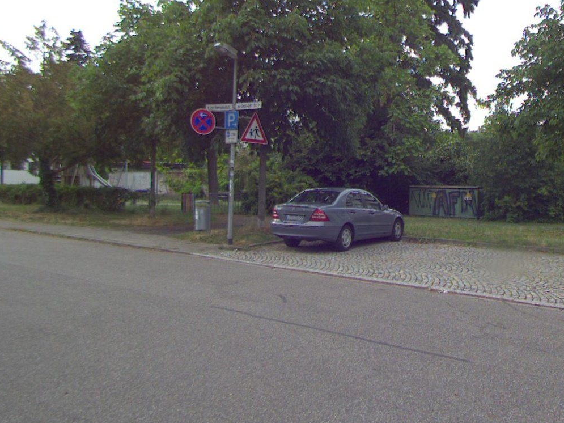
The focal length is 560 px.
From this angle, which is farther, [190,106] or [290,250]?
[190,106]

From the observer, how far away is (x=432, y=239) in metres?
14.4

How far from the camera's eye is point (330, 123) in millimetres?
15742

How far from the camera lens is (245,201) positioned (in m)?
25.3

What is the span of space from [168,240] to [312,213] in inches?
158

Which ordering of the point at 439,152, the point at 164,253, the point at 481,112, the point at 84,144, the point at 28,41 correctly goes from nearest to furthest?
the point at 164,253, the point at 84,144, the point at 28,41, the point at 439,152, the point at 481,112

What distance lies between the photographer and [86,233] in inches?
613

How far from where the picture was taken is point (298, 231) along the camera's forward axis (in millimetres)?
12485

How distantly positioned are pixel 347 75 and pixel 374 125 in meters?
12.7

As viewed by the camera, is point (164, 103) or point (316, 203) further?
point (164, 103)

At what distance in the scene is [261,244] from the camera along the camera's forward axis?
13.9 metres

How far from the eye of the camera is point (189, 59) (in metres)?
14.2

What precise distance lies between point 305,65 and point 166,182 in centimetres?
3139

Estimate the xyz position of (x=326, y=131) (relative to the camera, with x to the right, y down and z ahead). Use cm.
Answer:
(139, -235, 1694)

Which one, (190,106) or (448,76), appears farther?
(448,76)

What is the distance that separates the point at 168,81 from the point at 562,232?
37.9 feet

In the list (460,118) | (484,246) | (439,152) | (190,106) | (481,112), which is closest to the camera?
(484,246)

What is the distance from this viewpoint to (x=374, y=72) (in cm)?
1573

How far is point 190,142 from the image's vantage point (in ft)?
51.7

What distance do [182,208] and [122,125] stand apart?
16.9 feet

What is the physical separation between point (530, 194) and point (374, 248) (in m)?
11.6

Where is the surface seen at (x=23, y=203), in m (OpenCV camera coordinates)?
(-11.50, -0.39, 26.84)

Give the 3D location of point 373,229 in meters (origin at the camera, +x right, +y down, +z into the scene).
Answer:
(2.36, 0.45, 14.17)
